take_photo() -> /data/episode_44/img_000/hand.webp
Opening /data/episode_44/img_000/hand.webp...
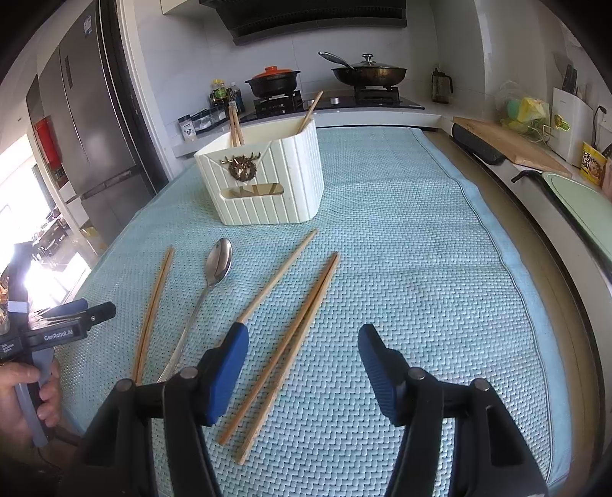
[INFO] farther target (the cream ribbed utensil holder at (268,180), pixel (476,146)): pixel (476,146)
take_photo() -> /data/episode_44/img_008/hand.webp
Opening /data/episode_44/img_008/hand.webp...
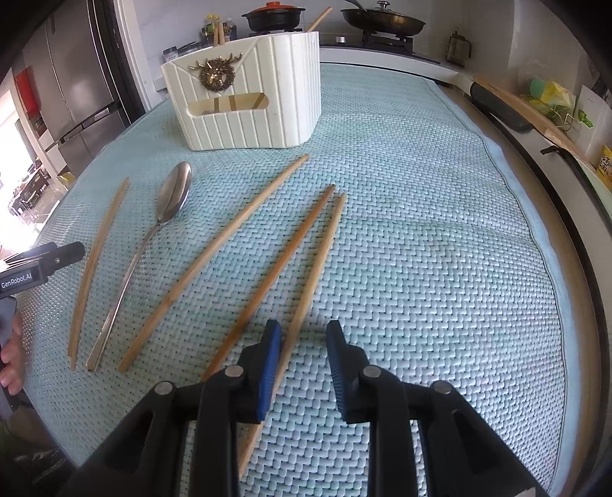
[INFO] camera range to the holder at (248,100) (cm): 18
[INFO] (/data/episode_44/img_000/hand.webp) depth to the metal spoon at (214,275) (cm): 28
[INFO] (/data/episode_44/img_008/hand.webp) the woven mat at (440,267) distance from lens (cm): 15
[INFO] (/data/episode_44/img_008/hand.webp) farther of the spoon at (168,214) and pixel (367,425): spoon at (168,214)
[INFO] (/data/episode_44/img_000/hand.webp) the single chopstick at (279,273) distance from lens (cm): 26
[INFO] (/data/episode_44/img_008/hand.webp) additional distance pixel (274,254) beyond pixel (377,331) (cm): 3
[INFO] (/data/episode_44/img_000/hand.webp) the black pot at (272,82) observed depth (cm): 78
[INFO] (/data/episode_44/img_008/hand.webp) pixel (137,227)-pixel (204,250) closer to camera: pixel (204,250)
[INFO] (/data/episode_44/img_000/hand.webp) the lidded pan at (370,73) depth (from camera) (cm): 65
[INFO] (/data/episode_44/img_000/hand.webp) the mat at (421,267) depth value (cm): 24
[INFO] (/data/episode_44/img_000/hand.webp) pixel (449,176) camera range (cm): 37
